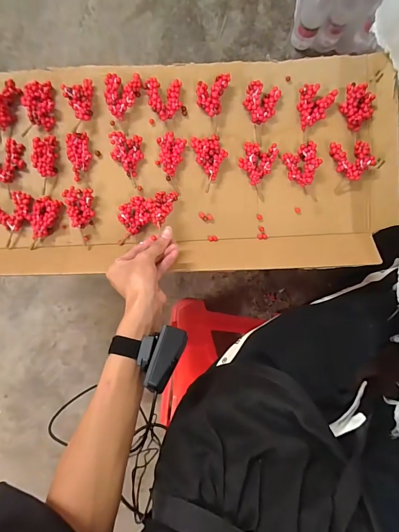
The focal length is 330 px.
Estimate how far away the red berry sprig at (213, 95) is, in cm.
49.8
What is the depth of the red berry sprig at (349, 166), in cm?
50.1
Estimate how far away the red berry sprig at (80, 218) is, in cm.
51.1
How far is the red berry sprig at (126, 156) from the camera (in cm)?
50.8
